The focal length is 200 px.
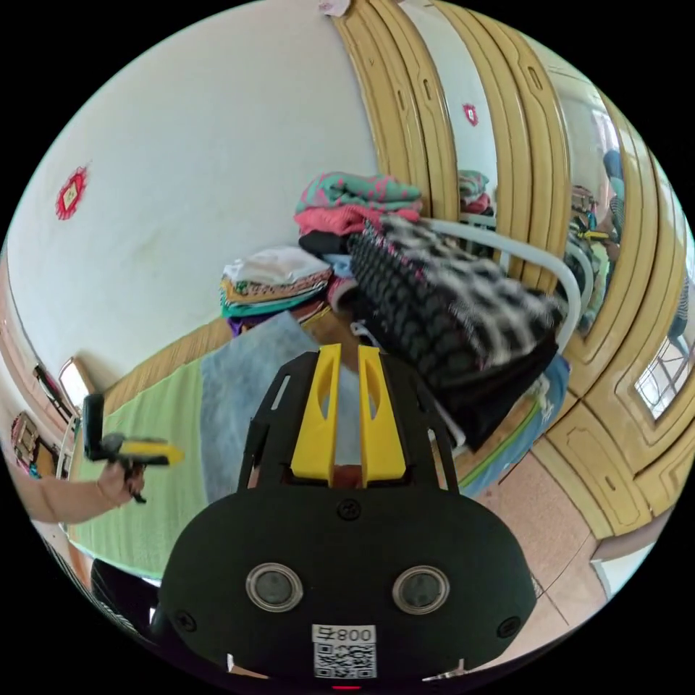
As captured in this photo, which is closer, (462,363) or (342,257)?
(462,363)

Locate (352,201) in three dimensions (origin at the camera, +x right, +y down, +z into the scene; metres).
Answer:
(0.008, -0.393, 0.439)

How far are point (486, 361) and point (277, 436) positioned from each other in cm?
22.5

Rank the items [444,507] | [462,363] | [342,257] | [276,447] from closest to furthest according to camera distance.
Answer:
1. [444,507]
2. [276,447]
3. [462,363]
4. [342,257]

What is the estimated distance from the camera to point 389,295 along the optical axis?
31.4 cm

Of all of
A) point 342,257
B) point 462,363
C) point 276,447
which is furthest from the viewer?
point 342,257

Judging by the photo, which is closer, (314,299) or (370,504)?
(370,504)

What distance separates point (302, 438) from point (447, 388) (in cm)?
20.8

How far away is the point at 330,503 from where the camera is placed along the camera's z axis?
4.5cm

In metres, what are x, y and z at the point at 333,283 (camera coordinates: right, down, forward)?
(-0.048, -0.207, 0.572)

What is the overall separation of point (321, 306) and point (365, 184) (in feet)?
1.25

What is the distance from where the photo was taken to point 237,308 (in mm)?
472

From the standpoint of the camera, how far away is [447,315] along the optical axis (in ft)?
0.72

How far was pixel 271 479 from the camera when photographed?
5.5cm

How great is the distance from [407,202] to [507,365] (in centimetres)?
52.0

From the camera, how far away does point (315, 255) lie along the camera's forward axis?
2.060 feet

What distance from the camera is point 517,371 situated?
0.24 meters

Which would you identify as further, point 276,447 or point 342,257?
point 342,257

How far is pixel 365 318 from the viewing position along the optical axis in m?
0.43

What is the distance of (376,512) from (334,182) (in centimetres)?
60.1

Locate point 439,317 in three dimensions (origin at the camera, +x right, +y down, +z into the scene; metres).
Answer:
(0.106, -0.044, 0.226)

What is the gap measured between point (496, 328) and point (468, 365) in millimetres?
75

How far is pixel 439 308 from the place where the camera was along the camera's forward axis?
0.739 ft
